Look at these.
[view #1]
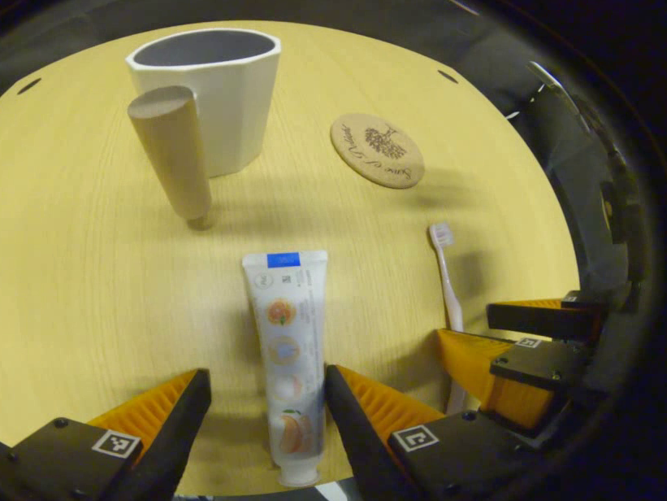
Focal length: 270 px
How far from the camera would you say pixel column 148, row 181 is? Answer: Around 15.7 cm
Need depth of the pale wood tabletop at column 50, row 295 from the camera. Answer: Around 10.0 cm
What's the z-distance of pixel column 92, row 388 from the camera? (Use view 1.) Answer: Around 9.3 cm
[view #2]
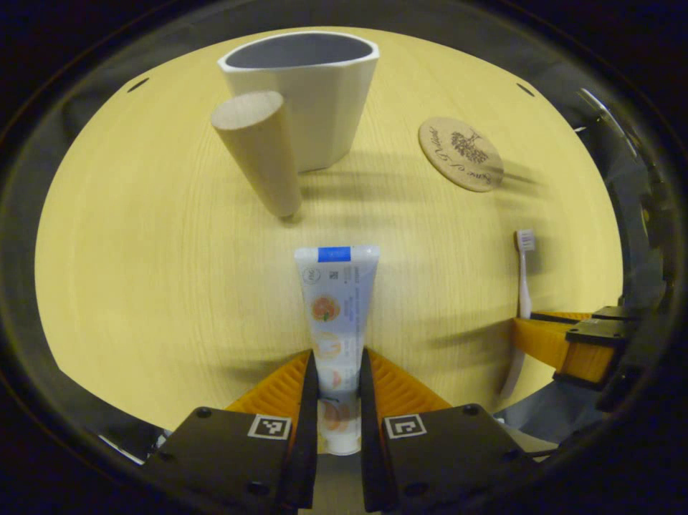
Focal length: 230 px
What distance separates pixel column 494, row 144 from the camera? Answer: Around 20.2 cm
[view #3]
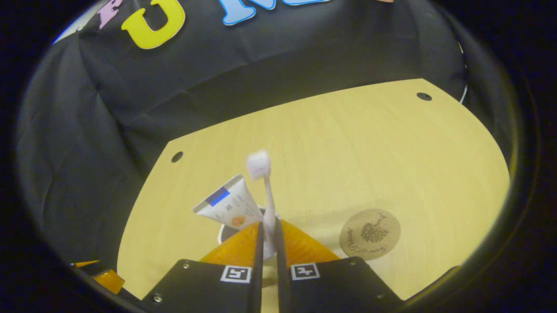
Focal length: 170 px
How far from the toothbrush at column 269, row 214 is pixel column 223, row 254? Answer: Around 6.4 cm
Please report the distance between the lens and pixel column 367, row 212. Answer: Around 22.1 cm
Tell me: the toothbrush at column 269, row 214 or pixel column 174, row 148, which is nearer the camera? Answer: The toothbrush at column 269, row 214
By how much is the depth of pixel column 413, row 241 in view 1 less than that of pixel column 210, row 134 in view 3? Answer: 34.1 cm
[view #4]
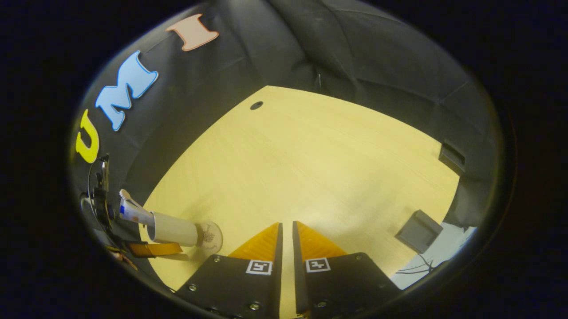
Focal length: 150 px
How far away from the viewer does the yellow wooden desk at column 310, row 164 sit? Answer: Around 26.8 cm
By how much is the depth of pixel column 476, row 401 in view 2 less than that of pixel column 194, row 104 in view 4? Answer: 30.1 cm
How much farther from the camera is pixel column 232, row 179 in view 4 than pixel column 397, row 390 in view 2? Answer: 24.0 cm
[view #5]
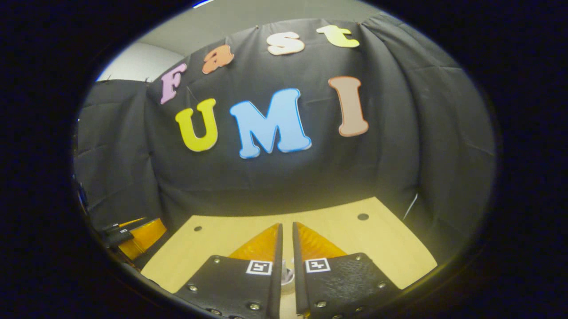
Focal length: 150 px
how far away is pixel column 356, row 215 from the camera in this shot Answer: Around 56.8 cm
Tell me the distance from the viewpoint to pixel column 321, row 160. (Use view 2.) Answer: Around 16.1 cm
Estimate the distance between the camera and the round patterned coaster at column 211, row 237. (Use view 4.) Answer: Around 26.1 cm
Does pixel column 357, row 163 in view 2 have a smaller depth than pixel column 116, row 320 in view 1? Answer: No
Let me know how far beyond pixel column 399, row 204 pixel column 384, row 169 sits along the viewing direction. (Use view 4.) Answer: Around 4.1 cm
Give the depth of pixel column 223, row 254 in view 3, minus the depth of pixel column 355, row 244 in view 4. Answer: -7.6 cm
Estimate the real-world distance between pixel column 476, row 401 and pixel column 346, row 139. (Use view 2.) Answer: Around 30.8 cm
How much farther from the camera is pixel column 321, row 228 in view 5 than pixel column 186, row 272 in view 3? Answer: 49.8 cm
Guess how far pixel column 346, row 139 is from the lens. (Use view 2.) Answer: Around 14.7 cm
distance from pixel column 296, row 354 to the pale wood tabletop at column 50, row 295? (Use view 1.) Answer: Around 19.3 cm
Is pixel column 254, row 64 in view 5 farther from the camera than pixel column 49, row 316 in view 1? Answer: Yes
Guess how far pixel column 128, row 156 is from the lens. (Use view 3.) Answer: Around 66.4 cm
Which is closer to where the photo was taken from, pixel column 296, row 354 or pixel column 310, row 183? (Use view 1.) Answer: Pixel column 296, row 354
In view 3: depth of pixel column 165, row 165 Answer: Around 51.1 cm
